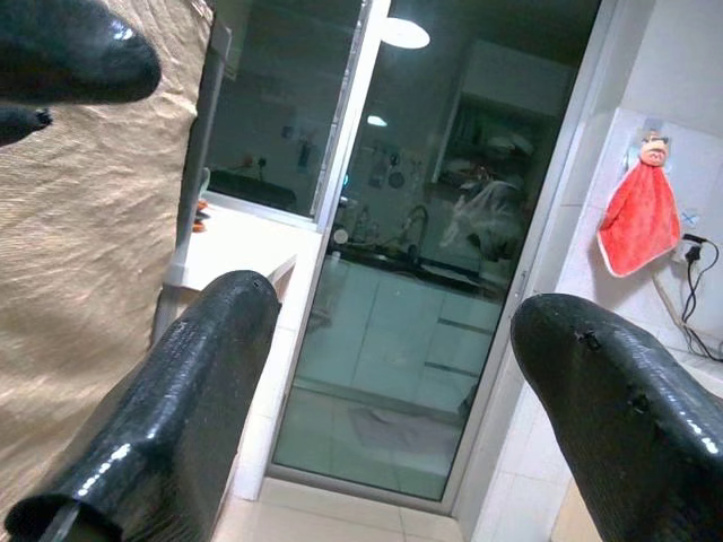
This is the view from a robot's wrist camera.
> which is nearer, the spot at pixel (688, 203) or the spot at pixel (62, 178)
The spot at pixel (62, 178) is closer to the camera.
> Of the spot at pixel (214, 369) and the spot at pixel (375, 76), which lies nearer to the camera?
The spot at pixel (214, 369), I think.
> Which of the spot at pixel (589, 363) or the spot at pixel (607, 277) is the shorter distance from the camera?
the spot at pixel (589, 363)
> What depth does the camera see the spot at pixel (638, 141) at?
Estimated at 107.5 centimeters.
